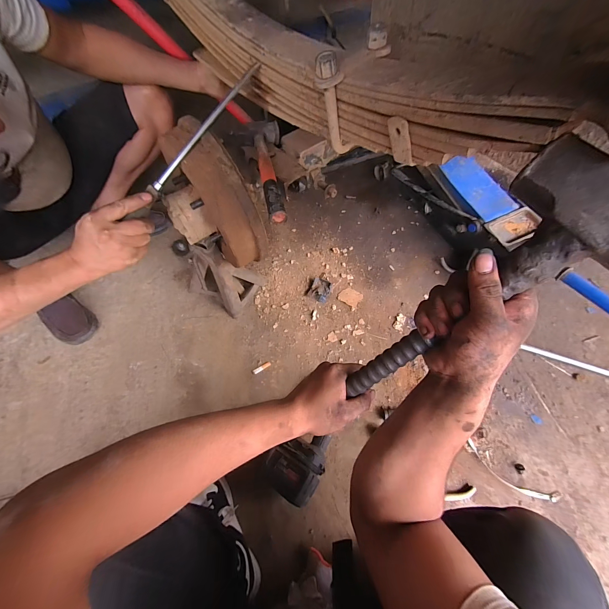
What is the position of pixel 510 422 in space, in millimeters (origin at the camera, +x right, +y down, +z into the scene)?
(515, 294, 688)

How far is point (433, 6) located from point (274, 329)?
0.69 meters

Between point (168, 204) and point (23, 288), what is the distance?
0.876 ft

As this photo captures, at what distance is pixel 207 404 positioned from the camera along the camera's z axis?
72.2 centimetres

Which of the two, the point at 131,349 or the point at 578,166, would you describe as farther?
the point at 131,349

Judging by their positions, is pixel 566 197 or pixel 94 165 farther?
pixel 94 165

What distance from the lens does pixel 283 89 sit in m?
0.45

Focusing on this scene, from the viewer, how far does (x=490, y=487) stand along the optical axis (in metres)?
0.62

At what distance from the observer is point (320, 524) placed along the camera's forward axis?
23.80 inches

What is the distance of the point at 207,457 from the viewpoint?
26.1 cm

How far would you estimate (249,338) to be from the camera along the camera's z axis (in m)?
0.80

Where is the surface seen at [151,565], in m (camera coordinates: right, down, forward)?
(-0.151, 0.258, 0.272)

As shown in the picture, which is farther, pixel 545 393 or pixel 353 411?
pixel 545 393

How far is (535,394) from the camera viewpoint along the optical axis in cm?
71.7

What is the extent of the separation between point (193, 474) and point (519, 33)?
1.747ft

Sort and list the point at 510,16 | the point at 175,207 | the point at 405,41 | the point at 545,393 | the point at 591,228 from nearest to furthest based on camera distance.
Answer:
the point at 591,228 < the point at 510,16 < the point at 405,41 < the point at 175,207 < the point at 545,393

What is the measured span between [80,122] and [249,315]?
626 mm

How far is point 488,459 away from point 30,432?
1.11 metres

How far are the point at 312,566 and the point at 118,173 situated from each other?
107.5 cm

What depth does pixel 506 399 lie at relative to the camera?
71.3 centimetres

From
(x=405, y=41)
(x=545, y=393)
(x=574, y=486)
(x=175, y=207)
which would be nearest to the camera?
(x=405, y=41)

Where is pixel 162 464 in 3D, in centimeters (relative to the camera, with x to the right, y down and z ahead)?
(-12.3, 13.9, 23.8)

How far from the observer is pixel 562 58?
260 mm
